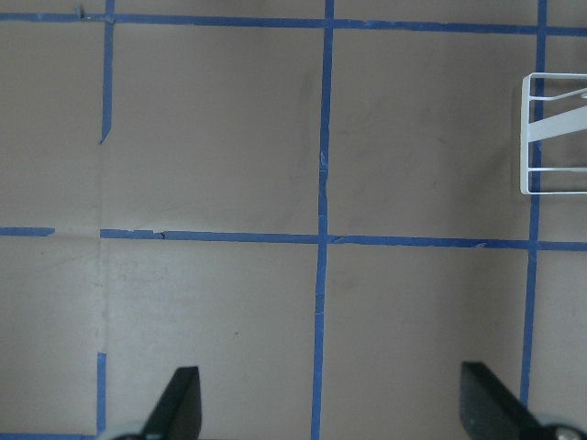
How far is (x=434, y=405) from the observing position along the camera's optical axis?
48.5 cm

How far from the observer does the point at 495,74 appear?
0.471 m

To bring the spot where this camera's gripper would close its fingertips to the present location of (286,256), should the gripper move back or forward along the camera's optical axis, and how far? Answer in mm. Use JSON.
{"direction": "forward", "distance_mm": 319}

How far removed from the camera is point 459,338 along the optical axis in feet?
1.582

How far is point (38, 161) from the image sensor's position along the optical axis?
0.475m

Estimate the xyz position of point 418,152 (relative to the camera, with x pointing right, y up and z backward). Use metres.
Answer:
(0.137, 0.075, -0.474)

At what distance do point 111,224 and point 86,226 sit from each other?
28mm

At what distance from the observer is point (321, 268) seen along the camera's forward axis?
479mm

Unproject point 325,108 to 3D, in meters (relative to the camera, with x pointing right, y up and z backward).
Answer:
(0.033, 0.124, -0.472)

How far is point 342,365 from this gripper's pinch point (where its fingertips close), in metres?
0.343

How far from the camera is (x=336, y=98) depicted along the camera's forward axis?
0.472 meters

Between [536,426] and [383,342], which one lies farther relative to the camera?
[383,342]

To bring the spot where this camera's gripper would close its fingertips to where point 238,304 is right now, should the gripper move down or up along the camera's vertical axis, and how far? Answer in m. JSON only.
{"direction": "down", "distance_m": 0.038}

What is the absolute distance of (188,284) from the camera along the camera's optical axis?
480mm

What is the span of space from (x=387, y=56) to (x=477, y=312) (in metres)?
0.303

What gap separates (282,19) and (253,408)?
43.7 cm

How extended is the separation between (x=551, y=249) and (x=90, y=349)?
533 mm

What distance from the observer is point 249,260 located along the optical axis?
479 mm

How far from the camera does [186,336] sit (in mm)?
483

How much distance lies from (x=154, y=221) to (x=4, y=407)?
0.912ft

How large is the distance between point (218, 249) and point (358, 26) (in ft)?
0.957

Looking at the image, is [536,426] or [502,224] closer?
[536,426]

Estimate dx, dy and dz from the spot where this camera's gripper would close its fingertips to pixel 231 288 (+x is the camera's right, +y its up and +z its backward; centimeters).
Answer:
(-8.4, -1.9, -32.0)

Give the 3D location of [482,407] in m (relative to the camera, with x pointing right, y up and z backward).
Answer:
(0.056, -0.056, -0.127)
